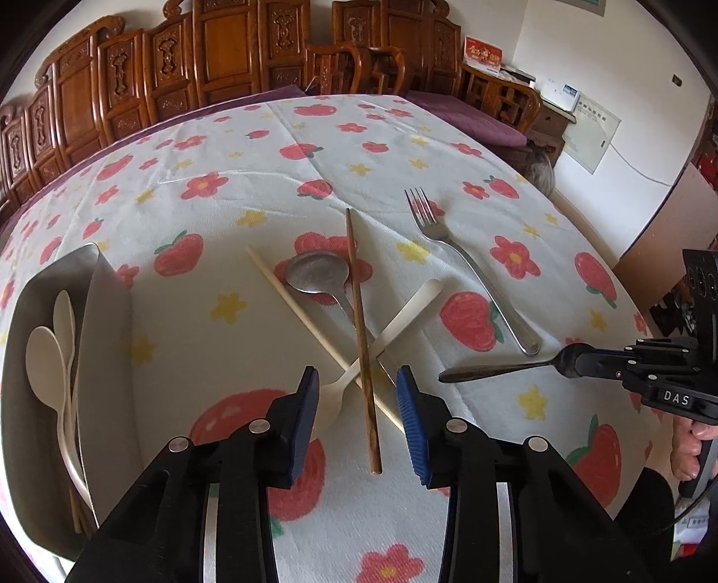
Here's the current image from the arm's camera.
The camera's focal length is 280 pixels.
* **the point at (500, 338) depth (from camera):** 18.2 cm
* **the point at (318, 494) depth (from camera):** 11.8 cm
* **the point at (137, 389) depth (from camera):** 13.1 cm
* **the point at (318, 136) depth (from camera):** 33.4 cm
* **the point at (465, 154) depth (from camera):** 35.7 cm
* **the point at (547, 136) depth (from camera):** 102.3 cm
